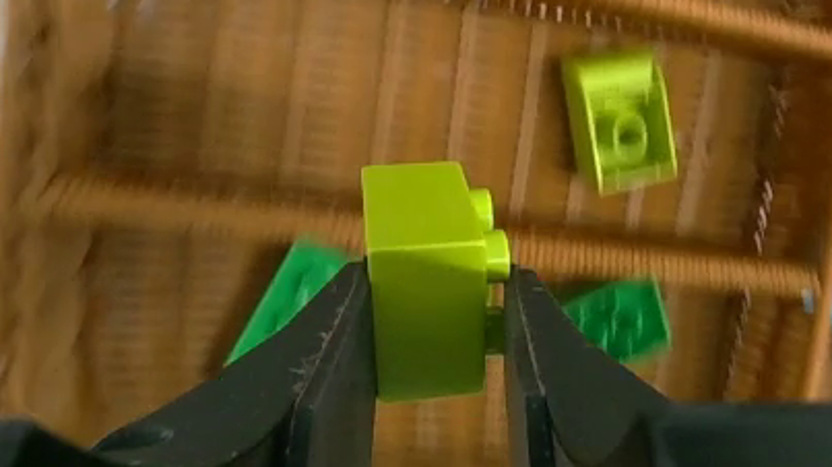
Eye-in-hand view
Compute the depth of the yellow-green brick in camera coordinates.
Around 13.4 cm.
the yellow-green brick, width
About 2.0 cm.
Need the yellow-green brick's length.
4.4 cm or so.
